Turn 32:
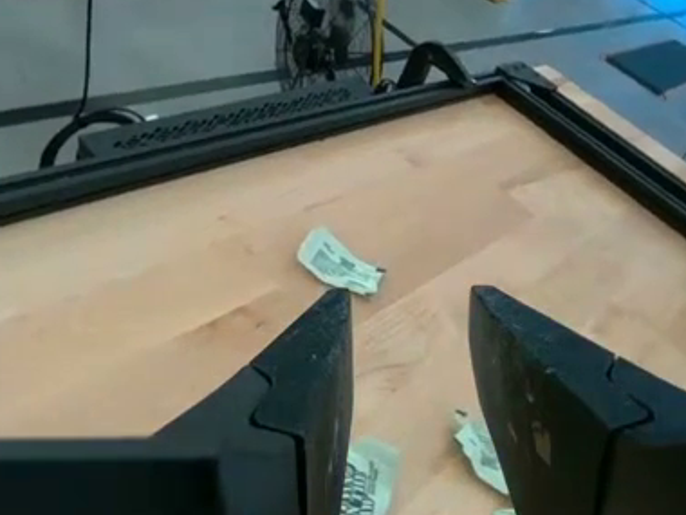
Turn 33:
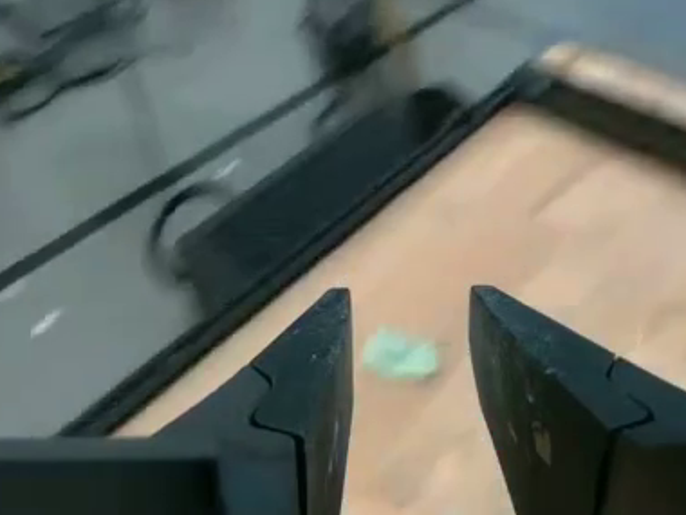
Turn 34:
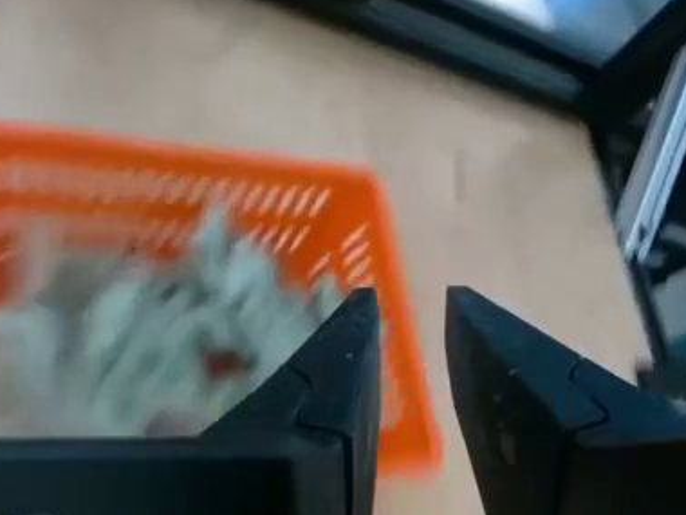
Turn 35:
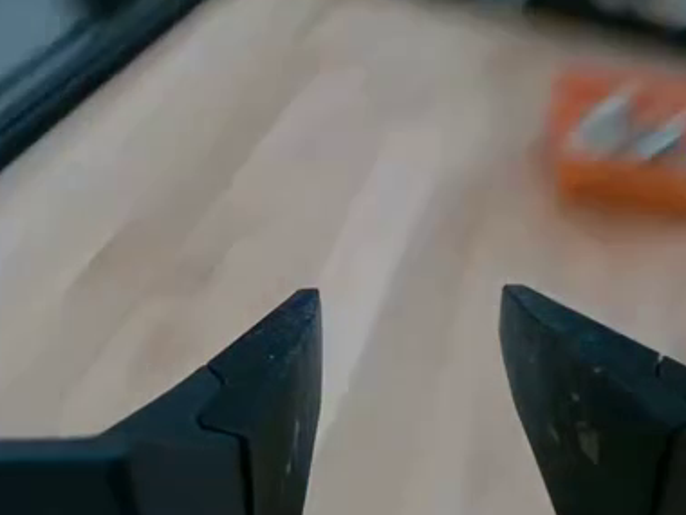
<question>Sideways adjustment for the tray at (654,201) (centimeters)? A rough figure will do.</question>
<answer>Looks like 22cm to the right.</answer>
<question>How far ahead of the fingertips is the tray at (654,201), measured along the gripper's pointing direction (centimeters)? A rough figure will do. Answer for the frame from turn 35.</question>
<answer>About 33cm along the axis.</answer>
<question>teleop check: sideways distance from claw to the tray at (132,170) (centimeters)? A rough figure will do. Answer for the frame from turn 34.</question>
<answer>9cm to the left, more or less.</answer>
